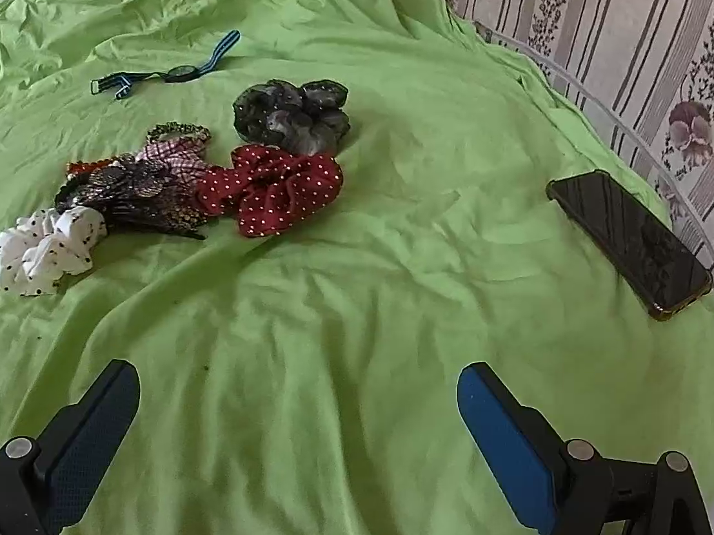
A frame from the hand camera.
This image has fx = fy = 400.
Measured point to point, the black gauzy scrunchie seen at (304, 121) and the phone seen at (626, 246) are 0.270 meters apart.
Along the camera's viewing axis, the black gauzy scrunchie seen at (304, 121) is 0.292 meters out.
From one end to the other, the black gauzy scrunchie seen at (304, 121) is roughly 0.092 meters.
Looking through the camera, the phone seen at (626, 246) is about 0.224 meters away.
